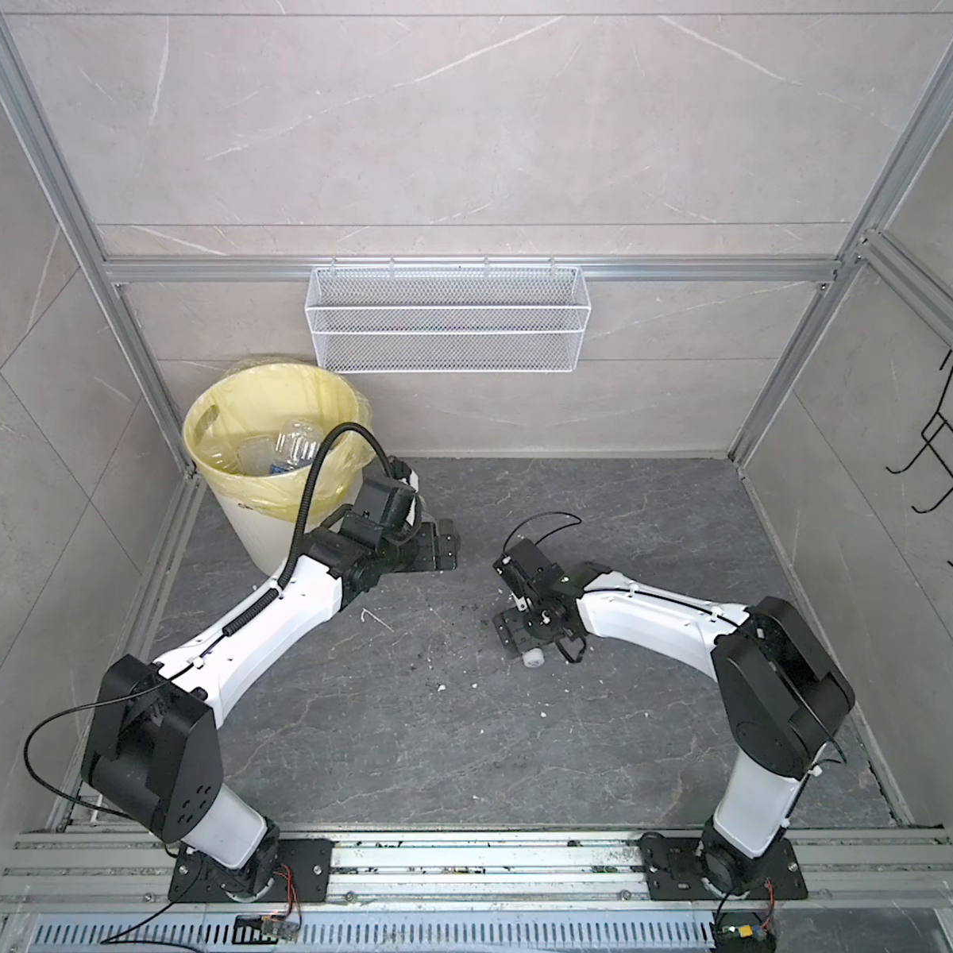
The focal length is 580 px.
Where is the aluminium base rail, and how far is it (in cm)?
(54, 896), 73.4 cm
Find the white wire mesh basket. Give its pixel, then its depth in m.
(392, 304), 0.999 m
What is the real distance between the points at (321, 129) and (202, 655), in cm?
71.9
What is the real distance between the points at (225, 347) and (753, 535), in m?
1.06
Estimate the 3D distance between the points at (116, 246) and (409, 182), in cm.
48.0
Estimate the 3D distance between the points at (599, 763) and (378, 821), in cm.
32.6
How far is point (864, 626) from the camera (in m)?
0.93
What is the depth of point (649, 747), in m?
0.86
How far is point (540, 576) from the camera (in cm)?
74.3
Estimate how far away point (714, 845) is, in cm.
67.1
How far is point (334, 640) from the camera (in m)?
0.97
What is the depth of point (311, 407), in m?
1.01
